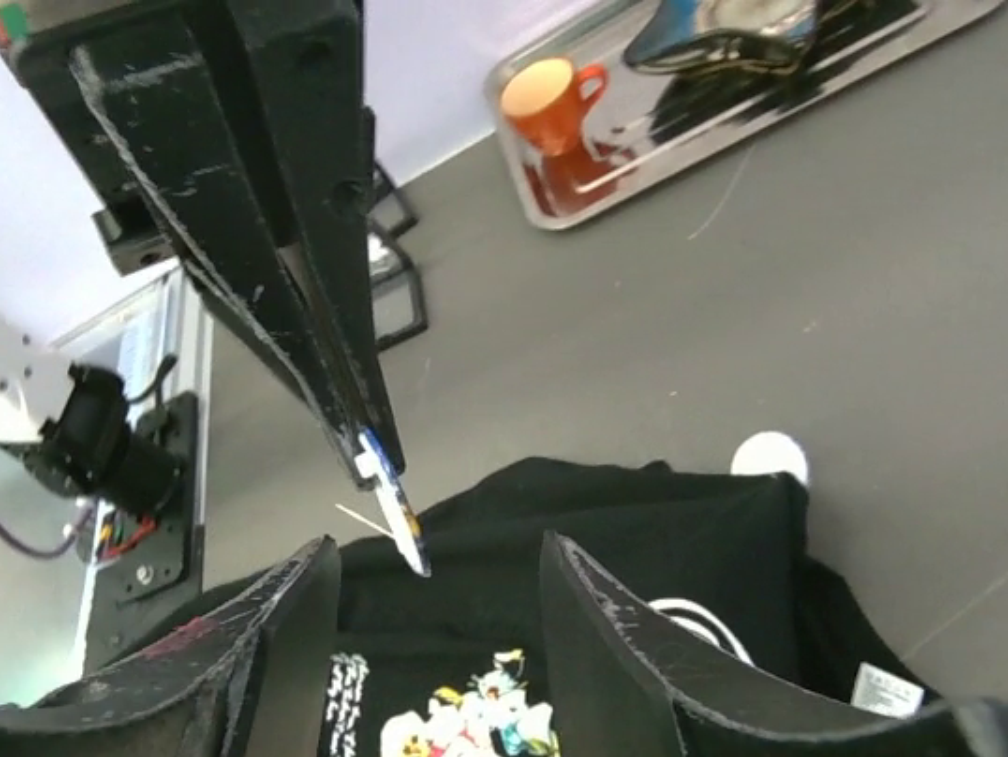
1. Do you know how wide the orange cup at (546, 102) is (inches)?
About 2.6 inches.
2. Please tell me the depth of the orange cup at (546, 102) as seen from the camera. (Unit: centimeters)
Somewhere near 56.0 centimeters.
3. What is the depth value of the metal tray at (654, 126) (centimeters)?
It's 57.6 centimeters away.
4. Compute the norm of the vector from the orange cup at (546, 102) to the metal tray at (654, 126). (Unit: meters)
My estimate is 0.090 meters.
